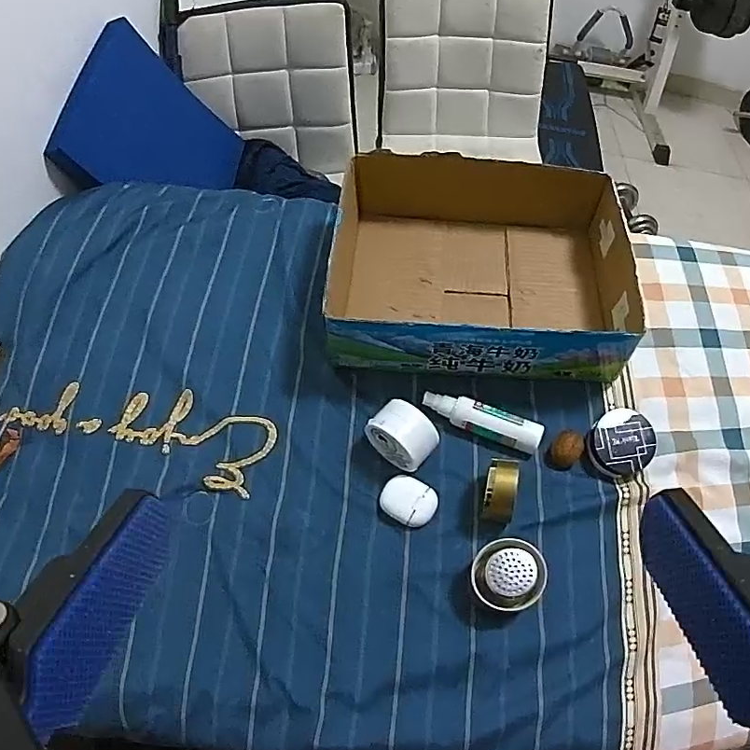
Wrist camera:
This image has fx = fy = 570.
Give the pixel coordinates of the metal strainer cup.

(508, 576)

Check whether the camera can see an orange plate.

no

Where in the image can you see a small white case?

(409, 499)

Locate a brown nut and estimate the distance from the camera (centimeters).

(567, 451), 55cm

